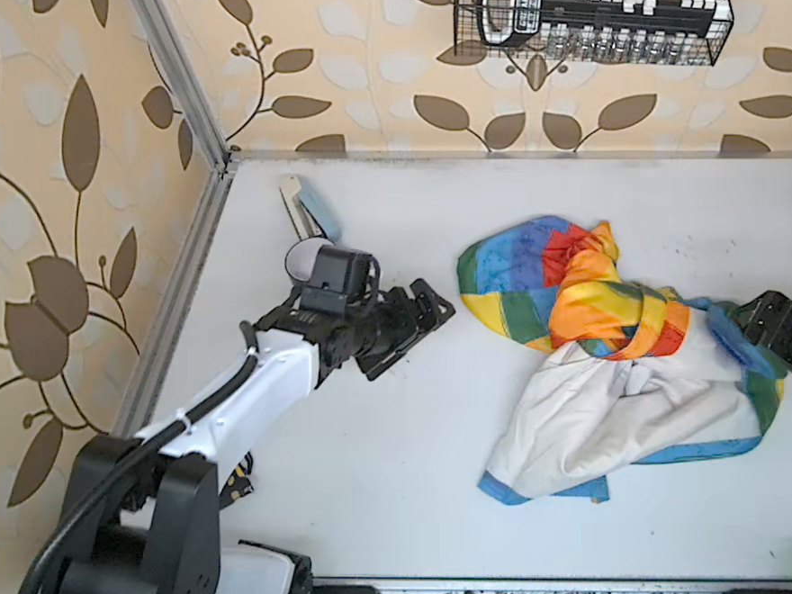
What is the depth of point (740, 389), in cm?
91.3
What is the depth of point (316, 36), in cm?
106.6
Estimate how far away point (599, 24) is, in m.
0.860
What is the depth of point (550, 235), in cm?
108.0
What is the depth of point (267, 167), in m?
1.224
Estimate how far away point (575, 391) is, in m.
0.863
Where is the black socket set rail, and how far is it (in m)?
(599, 19), 0.850 m
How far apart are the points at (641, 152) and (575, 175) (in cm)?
13.4
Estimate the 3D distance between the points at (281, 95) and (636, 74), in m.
0.621
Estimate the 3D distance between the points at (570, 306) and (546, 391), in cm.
12.0
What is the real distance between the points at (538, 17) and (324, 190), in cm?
52.3
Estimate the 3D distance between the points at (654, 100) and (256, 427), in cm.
88.8
